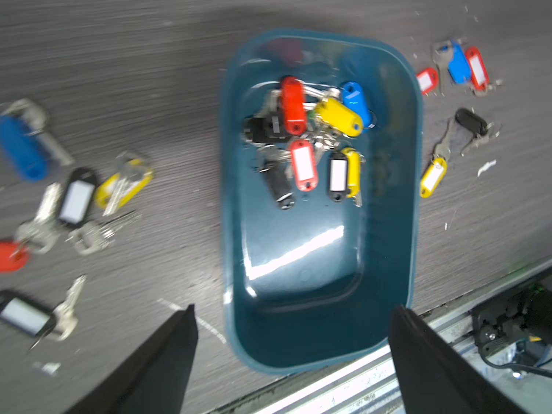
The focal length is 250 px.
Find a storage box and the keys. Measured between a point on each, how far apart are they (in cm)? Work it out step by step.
Storage box: pixel (398, 201), depth ≈ 22.7 cm
Keys: pixel (301, 163), depth ≈ 24.1 cm
Difference in the image plane ≈ 9.5 cm
Depth difference = 24.1 - 22.7 = 1.4 cm
Distance = √(difference in the image plane² + depth difference²) = √(9.5² + 1.4²) = 9.6 cm
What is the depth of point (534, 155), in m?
0.34
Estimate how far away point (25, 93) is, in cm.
18.6
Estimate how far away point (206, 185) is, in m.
0.23
